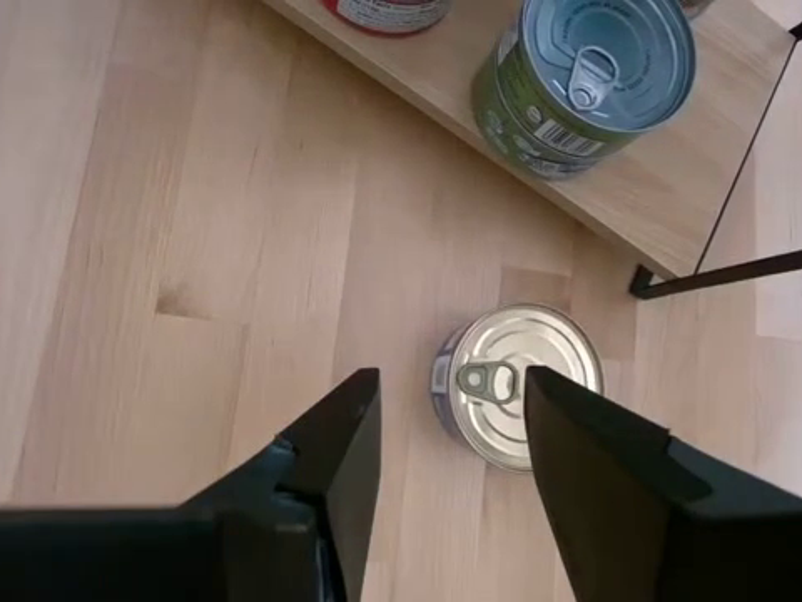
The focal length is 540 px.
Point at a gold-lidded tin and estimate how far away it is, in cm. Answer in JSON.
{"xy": [520, 336], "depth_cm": 27.7}
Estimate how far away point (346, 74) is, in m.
0.32
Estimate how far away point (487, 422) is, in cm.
26.6
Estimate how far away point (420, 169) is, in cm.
32.3
